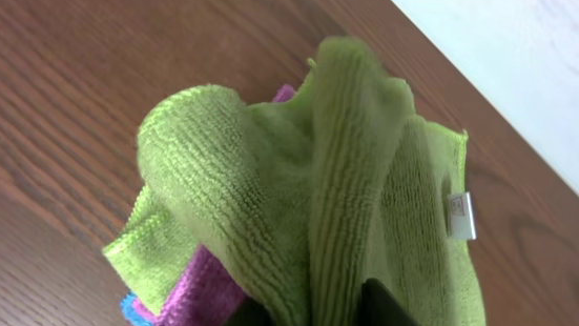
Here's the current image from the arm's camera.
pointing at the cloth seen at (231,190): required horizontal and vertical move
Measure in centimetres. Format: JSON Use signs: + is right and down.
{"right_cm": -2.0, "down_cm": -2.9}
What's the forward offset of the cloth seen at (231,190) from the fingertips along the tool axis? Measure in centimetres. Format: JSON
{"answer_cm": 0.8}
